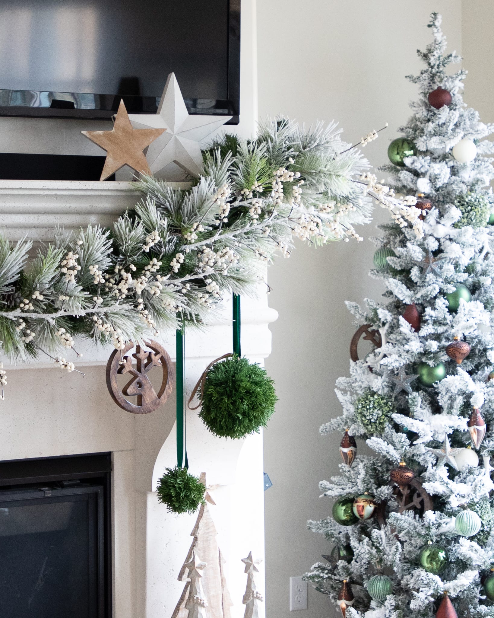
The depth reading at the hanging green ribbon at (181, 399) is 2.4 metres.
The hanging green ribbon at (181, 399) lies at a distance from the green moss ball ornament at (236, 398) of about 0.2 metres.
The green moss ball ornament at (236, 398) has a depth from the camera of 2.2 metres.
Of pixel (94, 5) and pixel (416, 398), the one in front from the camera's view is pixel (94, 5).
